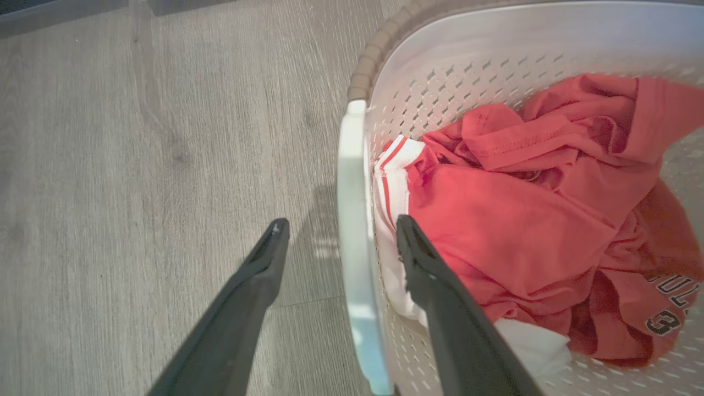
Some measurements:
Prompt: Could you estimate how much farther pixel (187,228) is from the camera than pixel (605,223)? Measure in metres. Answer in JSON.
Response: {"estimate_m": 0.075}

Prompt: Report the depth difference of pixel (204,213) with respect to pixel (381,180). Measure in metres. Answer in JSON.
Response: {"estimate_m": 0.070}

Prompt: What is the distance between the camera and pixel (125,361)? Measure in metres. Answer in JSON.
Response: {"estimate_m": 0.244}

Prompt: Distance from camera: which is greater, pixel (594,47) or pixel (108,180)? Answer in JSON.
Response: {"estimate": "pixel (108,180)"}

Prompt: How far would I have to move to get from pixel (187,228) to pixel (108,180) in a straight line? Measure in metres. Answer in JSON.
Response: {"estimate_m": 0.107}

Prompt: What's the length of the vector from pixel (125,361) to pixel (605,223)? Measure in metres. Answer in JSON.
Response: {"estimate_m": 0.426}

